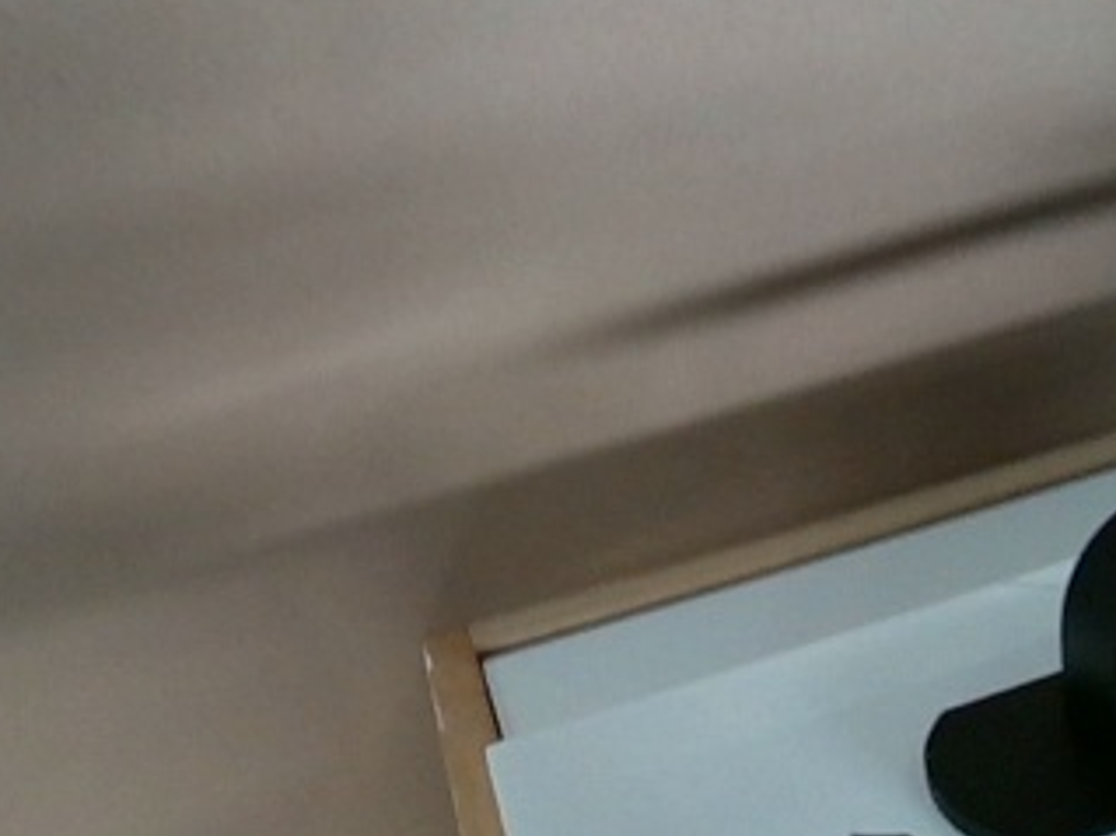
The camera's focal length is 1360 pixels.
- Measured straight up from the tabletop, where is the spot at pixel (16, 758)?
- 0.0 cm
